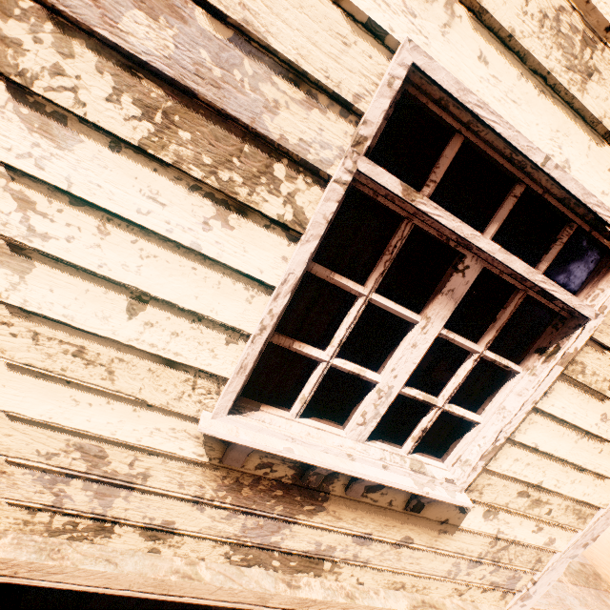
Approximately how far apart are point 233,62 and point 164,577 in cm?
209

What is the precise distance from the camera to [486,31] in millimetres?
977

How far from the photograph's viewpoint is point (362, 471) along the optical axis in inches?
55.4

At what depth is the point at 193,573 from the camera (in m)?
1.49

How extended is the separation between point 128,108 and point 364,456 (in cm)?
163

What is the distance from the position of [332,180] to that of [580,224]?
1.13 meters

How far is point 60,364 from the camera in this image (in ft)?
3.60

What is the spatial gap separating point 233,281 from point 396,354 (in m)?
0.80

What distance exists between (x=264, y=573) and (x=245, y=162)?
79.3 inches

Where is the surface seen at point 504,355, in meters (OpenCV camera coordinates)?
(1.08, 0.28, 1.65)

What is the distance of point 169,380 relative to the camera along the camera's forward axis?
1.20 m

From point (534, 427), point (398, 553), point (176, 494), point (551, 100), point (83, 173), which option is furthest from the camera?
point (398, 553)

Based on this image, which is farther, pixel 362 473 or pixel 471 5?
pixel 362 473

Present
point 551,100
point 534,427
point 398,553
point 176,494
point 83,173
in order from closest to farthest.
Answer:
point 83,173 < point 551,100 < point 176,494 < point 534,427 < point 398,553

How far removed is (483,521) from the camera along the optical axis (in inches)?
72.2

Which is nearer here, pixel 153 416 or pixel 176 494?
pixel 153 416

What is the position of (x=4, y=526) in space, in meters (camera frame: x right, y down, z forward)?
(-1.27, 0.94, 1.29)

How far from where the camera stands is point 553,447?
170cm

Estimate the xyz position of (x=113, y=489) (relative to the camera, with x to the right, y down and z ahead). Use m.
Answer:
(-0.83, 0.80, 1.33)

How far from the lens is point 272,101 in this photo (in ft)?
3.07

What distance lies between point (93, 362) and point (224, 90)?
3.37 feet

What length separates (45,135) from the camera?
877 millimetres

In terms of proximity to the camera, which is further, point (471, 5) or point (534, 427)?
point (534, 427)
